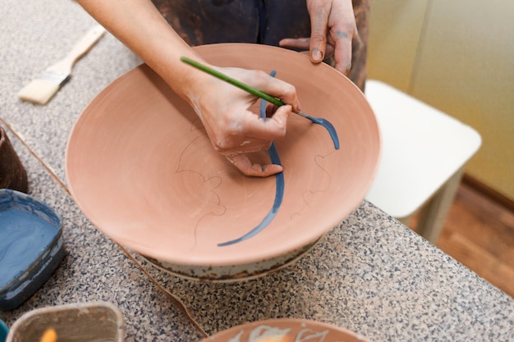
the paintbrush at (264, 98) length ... 8.2 inches
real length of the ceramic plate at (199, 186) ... 14.5 inches
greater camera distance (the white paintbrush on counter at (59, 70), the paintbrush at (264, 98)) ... the white paintbrush on counter
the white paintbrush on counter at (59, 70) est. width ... 1.4 inches
